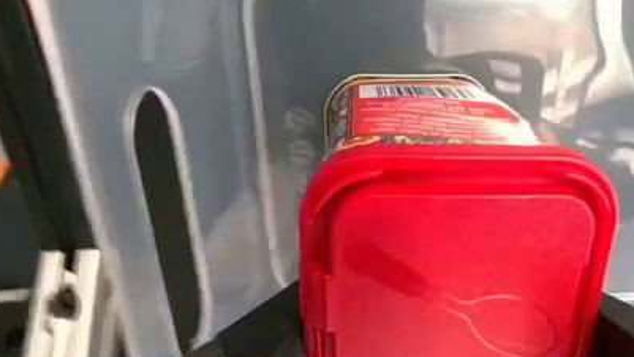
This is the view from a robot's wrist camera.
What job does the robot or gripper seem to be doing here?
Handling a red-lidded container, perhaps picking it up or placing it.
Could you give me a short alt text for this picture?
A container with a bright red lid and a barcode on its side, seen up close against a shiny grey metal surface.
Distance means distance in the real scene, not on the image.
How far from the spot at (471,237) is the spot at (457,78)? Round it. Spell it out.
nine centimetres
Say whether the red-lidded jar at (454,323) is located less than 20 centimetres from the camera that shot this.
yes
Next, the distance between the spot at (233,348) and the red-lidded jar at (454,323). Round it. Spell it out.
three centimetres
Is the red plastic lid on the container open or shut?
The red lid looks shut.
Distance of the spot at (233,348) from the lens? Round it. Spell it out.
seven centimetres
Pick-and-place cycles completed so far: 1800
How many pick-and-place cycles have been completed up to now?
1800 cycles
